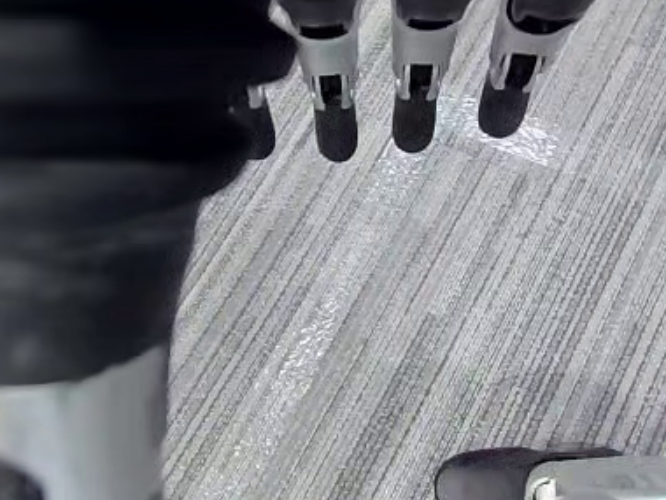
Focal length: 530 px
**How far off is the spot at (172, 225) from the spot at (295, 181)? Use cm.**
60.8

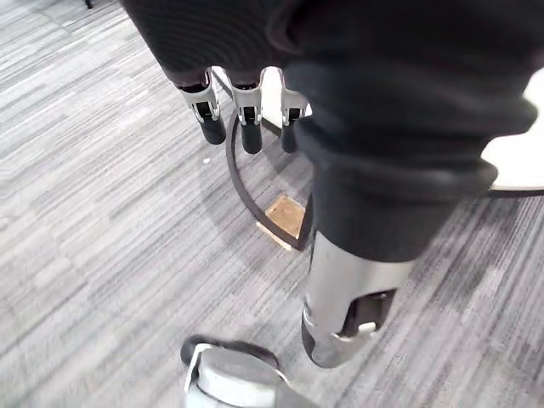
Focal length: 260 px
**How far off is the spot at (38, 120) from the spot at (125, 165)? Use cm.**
37.3

